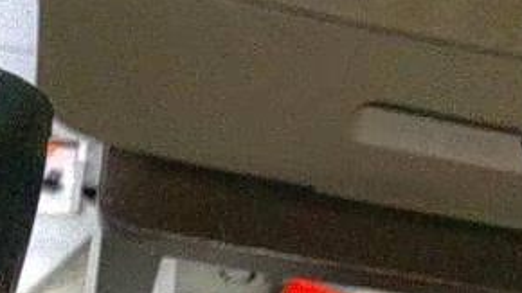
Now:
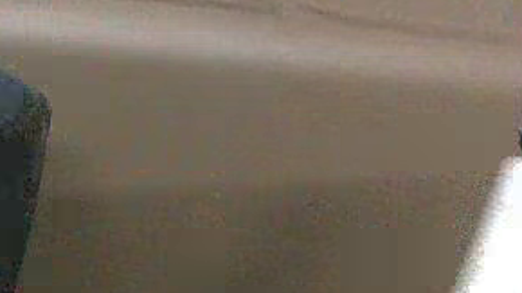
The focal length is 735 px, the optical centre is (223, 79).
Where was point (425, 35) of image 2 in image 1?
out of view
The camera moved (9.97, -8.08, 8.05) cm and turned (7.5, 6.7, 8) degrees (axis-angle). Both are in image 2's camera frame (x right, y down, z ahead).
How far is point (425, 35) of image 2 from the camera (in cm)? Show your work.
Same point in image 1: out of view, so can't triangulate
Depth ≈ 17.7 cm
